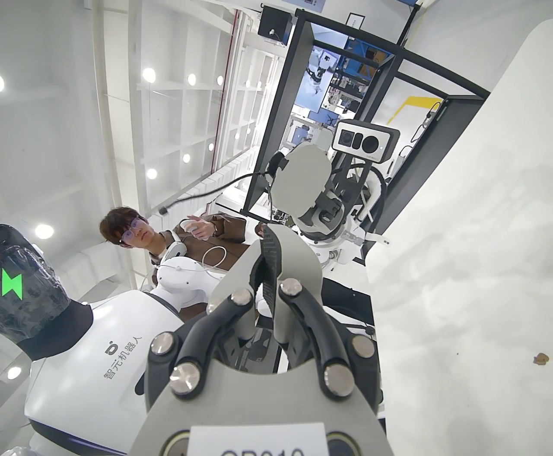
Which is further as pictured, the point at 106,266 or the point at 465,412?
the point at 106,266

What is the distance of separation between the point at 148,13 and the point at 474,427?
13.444 feet

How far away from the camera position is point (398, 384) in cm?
31.9

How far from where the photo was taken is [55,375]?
1.014ft

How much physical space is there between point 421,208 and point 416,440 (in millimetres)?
401

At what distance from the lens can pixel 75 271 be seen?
9.727 feet

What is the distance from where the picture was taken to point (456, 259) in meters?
0.311

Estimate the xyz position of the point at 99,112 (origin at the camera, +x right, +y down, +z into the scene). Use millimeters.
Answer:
(-2287, -1507, 2626)

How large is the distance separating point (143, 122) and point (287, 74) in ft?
10.640

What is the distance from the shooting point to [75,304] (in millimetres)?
418

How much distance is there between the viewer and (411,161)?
0.911 metres

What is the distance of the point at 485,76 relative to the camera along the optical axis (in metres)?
1.040

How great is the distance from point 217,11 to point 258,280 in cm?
500.8

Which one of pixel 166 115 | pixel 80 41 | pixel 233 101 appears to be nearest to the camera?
pixel 80 41

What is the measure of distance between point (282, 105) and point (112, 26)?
2.943 metres

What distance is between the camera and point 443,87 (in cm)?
140.0

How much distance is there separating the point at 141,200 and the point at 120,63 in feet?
6.372

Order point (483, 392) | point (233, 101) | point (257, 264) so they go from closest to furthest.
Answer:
point (257, 264), point (483, 392), point (233, 101)

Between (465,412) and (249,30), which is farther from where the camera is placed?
(249,30)

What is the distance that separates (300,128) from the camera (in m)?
3.917

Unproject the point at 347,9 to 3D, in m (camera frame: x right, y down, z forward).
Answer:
(1.013, -2.880, 2.541)

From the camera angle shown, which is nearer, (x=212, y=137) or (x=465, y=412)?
(x=465, y=412)

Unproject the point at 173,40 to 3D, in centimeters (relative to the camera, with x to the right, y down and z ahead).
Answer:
(-146.5, -278.5, 294.4)
